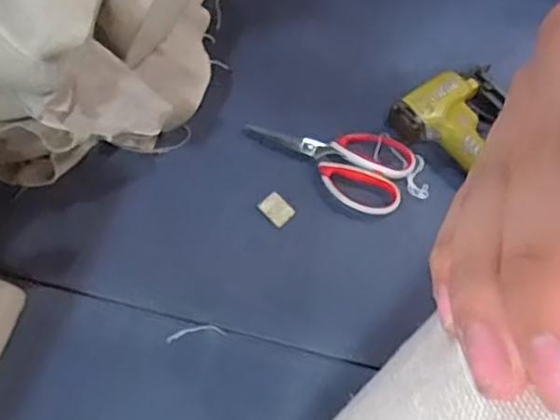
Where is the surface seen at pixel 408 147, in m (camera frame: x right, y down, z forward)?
(0.144, -0.071, 0.761)

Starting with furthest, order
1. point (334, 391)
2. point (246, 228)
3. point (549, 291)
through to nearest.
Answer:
1. point (246, 228)
2. point (334, 391)
3. point (549, 291)

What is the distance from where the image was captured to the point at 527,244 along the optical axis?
5.36 inches

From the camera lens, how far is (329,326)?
0.699 m

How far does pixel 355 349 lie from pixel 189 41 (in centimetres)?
36.5

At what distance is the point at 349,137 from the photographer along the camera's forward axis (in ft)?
2.481

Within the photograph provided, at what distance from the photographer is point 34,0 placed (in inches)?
17.37

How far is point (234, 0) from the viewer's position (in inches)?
33.79

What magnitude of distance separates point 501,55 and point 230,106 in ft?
1.081

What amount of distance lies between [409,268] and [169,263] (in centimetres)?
25.6

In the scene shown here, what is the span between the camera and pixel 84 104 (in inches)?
22.15

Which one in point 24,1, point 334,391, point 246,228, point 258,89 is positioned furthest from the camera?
point 258,89

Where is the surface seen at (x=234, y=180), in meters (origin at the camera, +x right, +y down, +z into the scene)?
(-0.051, -0.033, 0.755)

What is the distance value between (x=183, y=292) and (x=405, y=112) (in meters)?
0.308

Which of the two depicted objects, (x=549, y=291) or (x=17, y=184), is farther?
(x=17, y=184)

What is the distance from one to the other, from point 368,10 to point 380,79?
0.289ft

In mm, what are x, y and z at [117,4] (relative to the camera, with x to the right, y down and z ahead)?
(-133, -168, 550)

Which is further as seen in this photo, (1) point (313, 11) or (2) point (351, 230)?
(1) point (313, 11)

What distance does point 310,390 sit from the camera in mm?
675

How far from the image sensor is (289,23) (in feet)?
2.747

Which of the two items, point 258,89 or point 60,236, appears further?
point 258,89

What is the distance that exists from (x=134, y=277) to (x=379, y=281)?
262 millimetres

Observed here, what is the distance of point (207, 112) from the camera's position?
30.75 inches
